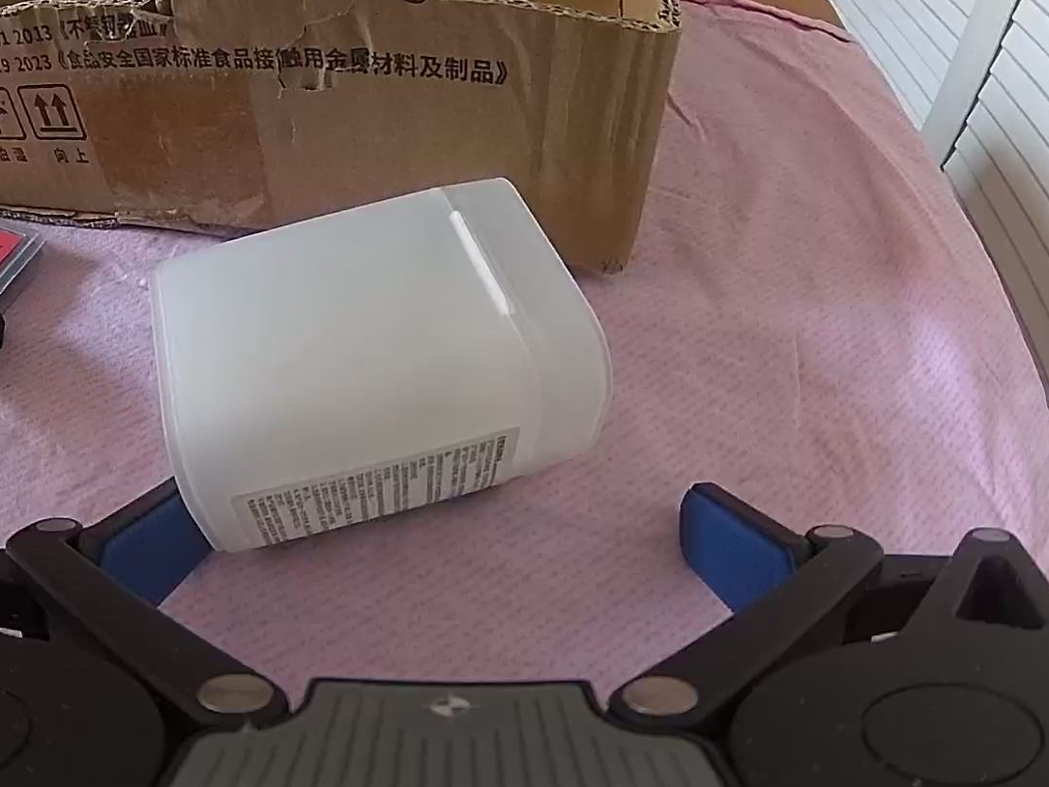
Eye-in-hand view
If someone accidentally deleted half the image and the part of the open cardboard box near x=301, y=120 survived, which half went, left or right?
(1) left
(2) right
(2)
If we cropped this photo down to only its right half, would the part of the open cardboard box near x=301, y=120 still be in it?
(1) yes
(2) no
(2)
